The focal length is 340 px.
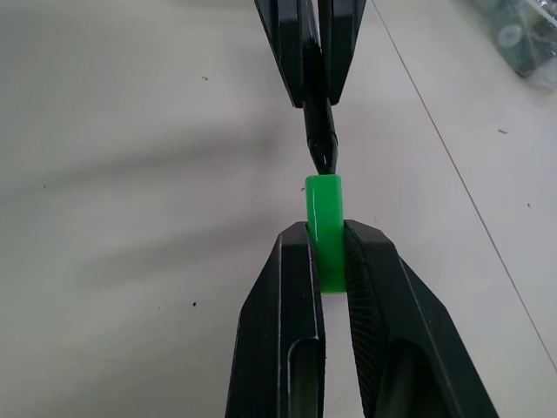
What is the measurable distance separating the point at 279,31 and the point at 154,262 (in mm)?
112

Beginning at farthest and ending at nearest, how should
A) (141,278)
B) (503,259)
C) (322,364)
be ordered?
(503,259) > (141,278) > (322,364)

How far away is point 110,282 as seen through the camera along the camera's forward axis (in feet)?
0.490

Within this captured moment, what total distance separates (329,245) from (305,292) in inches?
1.15

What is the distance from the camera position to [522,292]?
22.9cm

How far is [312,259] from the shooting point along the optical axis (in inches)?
2.96

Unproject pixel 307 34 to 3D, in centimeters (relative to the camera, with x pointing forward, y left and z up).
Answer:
(11.9, -1.2, 6.1)

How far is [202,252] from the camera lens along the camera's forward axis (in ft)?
0.556

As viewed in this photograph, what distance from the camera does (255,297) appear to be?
0.069m

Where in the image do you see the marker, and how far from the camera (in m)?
(318,130), 0.122 m

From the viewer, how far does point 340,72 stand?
0.399 feet

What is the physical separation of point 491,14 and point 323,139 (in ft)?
1.299

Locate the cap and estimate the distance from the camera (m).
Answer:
(324, 228), 0.096 m

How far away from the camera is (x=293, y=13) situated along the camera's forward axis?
108 millimetres

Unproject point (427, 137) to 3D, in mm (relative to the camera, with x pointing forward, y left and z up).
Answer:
(256, -115, 54)

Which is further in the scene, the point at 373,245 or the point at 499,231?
the point at 499,231

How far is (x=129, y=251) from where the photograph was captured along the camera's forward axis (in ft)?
0.516

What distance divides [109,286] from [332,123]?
4.56 inches

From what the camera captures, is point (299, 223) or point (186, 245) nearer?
point (299, 223)
